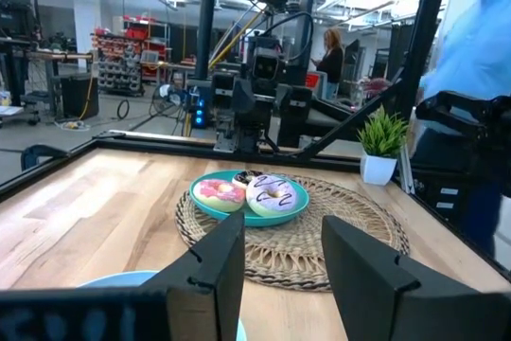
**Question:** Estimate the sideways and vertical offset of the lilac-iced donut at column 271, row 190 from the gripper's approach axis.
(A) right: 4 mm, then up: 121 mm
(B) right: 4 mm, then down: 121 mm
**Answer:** (B)

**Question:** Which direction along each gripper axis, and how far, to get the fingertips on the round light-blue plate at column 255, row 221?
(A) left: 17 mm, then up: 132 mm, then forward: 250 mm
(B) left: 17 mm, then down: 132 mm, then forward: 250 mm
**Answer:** (B)

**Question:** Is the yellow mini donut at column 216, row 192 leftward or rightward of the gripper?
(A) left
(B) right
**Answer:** (A)

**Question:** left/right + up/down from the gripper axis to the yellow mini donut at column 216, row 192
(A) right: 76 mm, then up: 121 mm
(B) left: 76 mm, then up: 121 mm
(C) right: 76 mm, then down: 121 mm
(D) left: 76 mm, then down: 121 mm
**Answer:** (D)

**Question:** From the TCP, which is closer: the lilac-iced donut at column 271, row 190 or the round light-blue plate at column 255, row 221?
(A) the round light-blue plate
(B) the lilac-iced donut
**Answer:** (A)

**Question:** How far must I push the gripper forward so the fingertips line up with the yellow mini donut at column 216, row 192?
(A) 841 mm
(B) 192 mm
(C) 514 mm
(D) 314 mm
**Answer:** (D)

